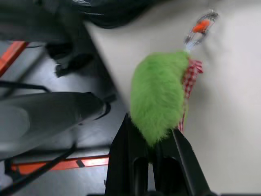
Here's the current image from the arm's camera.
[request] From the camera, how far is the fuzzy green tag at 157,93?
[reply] Close to 69 mm.
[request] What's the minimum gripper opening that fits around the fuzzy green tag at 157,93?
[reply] Around 24 mm, I'd say.
